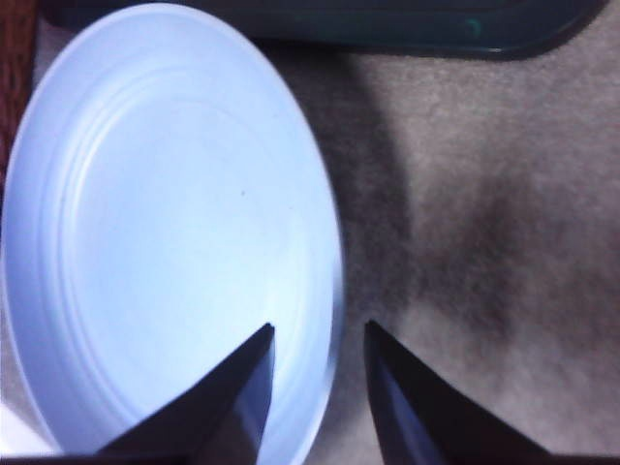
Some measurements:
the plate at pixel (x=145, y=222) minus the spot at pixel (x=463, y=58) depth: 68 mm.
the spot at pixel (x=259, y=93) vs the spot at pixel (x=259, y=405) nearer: The spot at pixel (x=259, y=405).
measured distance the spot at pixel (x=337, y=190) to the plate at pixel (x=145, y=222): 95 mm.
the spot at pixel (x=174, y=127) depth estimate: 183 mm.
